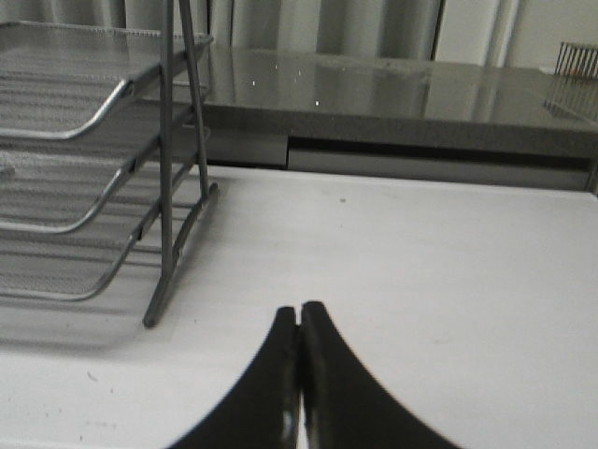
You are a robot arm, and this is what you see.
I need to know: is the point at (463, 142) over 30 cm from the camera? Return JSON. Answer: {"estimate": true}
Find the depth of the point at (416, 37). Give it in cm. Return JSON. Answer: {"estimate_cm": 113.5}
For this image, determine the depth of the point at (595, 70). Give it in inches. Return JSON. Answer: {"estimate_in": 42.0}
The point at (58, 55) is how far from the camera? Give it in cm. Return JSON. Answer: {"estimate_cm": 55.8}
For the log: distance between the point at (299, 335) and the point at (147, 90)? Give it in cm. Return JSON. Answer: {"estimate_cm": 31.2}
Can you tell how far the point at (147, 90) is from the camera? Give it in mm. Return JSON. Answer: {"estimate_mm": 358}
